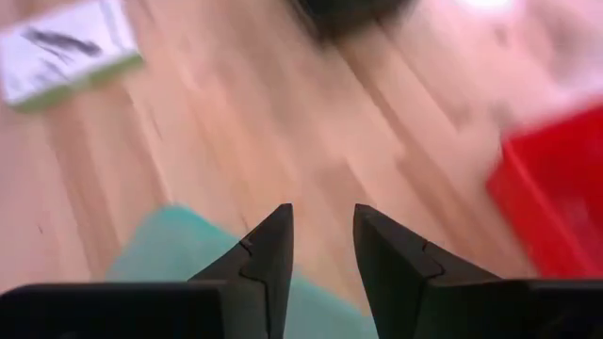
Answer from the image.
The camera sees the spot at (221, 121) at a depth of 25.2 cm.
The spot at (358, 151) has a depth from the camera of 23.4 cm.
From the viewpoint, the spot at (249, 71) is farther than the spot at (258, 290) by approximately 21.1 cm.
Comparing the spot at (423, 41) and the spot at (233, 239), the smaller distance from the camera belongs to the spot at (233, 239).
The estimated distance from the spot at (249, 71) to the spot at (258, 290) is 23.9 cm.
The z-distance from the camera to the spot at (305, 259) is 21.2 cm.
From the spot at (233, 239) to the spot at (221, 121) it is 9.6 cm.
